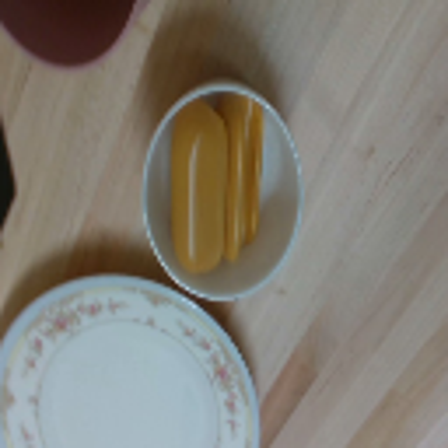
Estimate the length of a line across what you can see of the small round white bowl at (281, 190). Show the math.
Actual size ~ 11.1 cm
Edges: (145, 190), (302, 190)
Size in pixels = 302 - 145 = 157 px
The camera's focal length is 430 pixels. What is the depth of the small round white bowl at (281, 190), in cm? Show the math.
Distance from the camera = focal length * actual size / size in pixels = 430 * 11.1 / 157 = 30.4 cm
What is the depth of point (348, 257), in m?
0.366
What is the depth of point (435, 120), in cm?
32.4
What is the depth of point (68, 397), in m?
0.392
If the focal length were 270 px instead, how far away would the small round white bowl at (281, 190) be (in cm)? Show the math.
Distance from the camera = focal length * actual size / size in pixels = 270 * 11.1 / 157 = 19.1 cm
